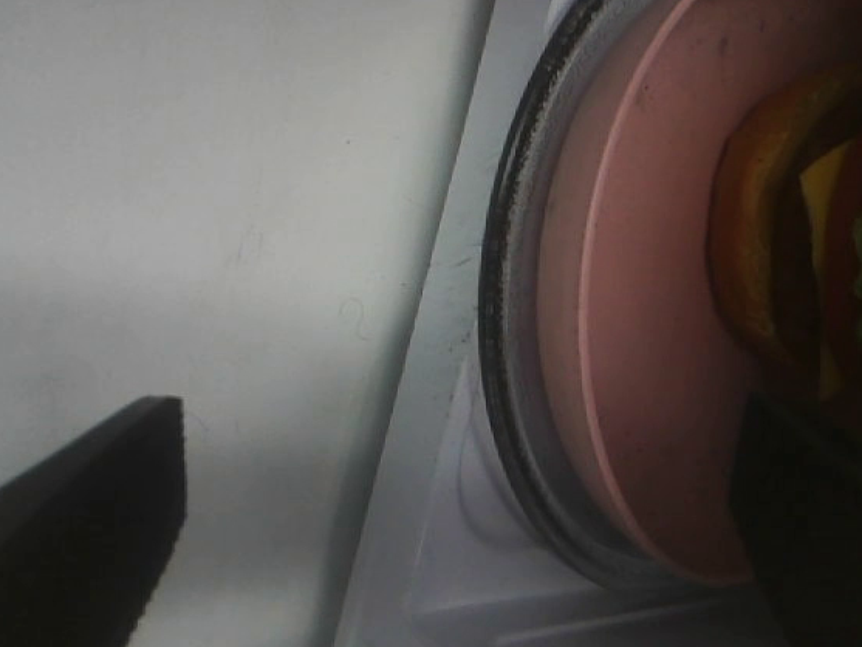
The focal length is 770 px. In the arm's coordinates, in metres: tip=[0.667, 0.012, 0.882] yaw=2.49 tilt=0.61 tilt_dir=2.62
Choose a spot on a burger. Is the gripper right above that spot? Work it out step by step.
Burger: pixel (834, 217)
Spot straight below the gripper: (196, 253)
Error right in the image ≈ 0.154 m
Error up in the image ≈ 0.011 m
Image right, in the arm's axes = (cos(yaw), sin(yaw)) = (cos(2.49), sin(2.49)) = (-0.795, 0.606)
Image up, in the arm's axes = (-sin(yaw), cos(yaw)) = (-0.606, -0.795)
Move = error right × image right + error up × image up = 0.154 × (-0.795, 0.606) + 0.011 × (-0.606, -0.795) = (-0.129, 0.085) m
New position = tip + move = (0.667, 0.012) + (-0.129, 0.085) = (0.538, 0.097) m
Length of the move = √((-0.129)² + 0.085²) = 0.154 m
Lined up (within 0.02 m)? 0.154 ≥ 0.02, so no
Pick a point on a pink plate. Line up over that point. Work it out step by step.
Pink plate: pixel (649, 379)
Spot straight below the gripper: (196, 253)
Error right in the image ≈ 0.129 m
Error up in the image ≈ -0.051 m
Image right, in the arm's axes = (cos(yaw), sin(yaw)) = (cos(2.49), sin(2.49)) = (-0.795, 0.606)
Image up, in the arm's axes = (-sin(yaw), cos(yaw)) = (-0.606, -0.795)
Move = error right × image right + error up × image up = 0.129 × (-0.795, 0.606) + (-0.051) × (-0.606, -0.795) = (-0.072, 0.119) m
New position = tip + move = (0.667, 0.012) + (-0.072, 0.119) = (0.595, 0.131) m
Length of the move = √((-0.072)² + 0.119²) = 0.139 m
Lined up already (within 0.02 m)? 0.139 ≥ 0.02, so no
